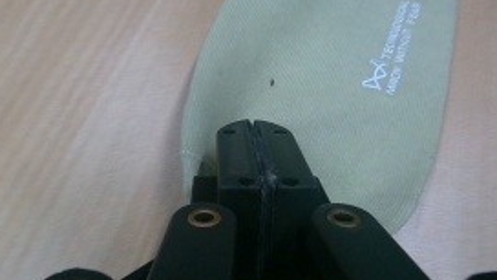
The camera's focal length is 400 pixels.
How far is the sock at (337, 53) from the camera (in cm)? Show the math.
Actual size ≈ 7.8 cm
Opposite edges: (220, 14), (447, 91)
Size in pixels = √((447 − 220)² + (91 − 14)²) = 240 px
Distance from the camera = focal length × actual size / size in pixels = 400 × 7.8 / 240 = 13.0 cm
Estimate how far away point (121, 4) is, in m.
0.151
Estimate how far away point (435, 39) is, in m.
0.136
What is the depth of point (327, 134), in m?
0.117
